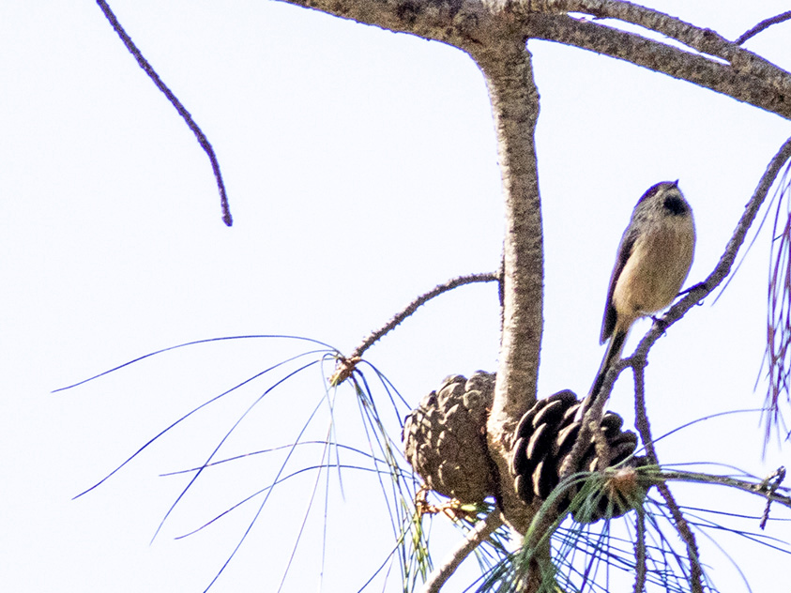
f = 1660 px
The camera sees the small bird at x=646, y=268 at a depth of 32.4 inches.
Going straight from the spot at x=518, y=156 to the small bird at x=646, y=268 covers 9.3 inches.
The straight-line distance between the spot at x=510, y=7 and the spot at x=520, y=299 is 4.4 inches.
